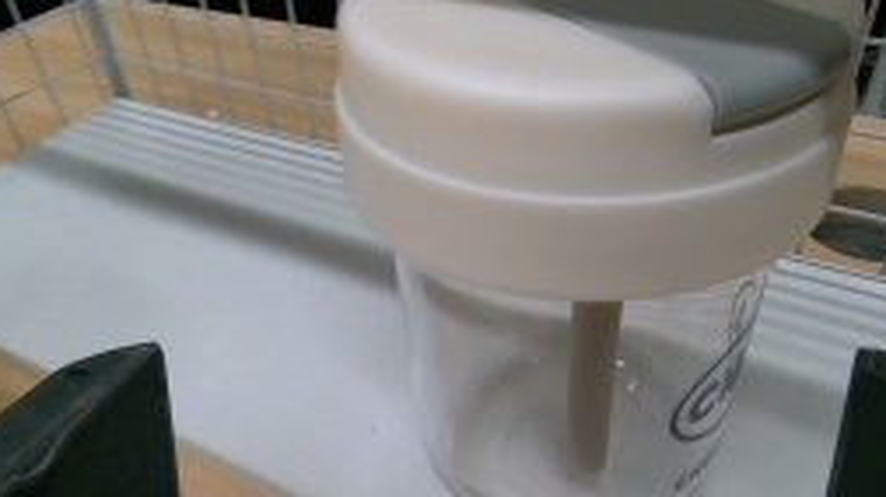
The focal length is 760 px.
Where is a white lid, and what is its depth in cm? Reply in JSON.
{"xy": [597, 85], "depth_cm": 9.4}
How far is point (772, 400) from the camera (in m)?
0.205
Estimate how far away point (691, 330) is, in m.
0.126
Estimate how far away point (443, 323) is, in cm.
13.8
